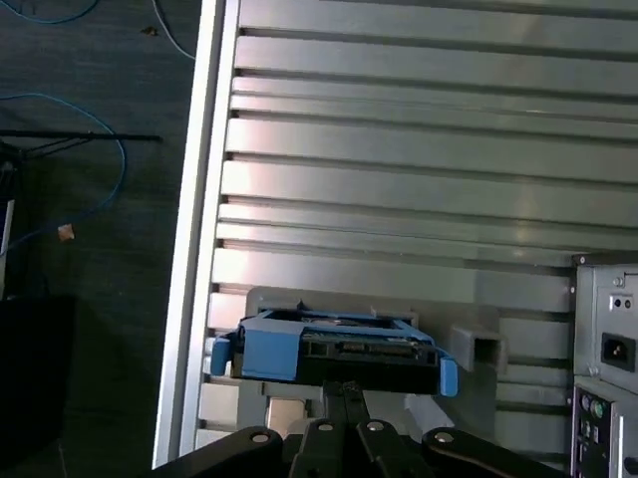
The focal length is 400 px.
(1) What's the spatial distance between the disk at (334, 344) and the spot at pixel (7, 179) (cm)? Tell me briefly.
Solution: It comes to 127.0 centimetres.
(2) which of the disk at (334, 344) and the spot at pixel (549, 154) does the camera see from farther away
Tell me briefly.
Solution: The spot at pixel (549, 154), by depth.
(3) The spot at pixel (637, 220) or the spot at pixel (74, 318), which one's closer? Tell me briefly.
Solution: The spot at pixel (637, 220).
